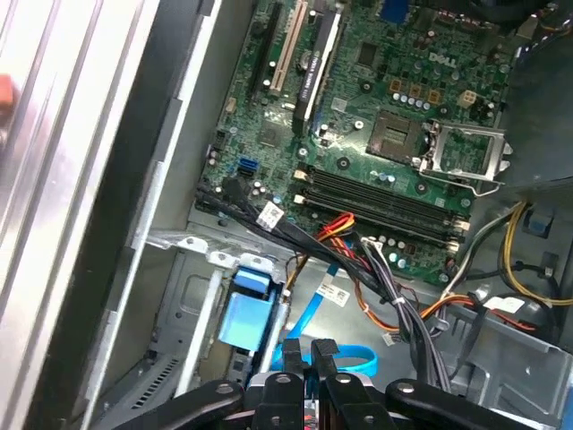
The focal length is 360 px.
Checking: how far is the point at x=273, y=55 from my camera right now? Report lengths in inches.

about 12.7 in

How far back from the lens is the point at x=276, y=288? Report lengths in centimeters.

about 19.4 cm

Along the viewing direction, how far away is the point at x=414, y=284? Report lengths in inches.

about 13.1 in

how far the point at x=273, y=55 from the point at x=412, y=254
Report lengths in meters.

about 0.221 m

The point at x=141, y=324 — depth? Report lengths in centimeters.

about 28.5 cm

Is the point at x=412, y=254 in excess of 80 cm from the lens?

no

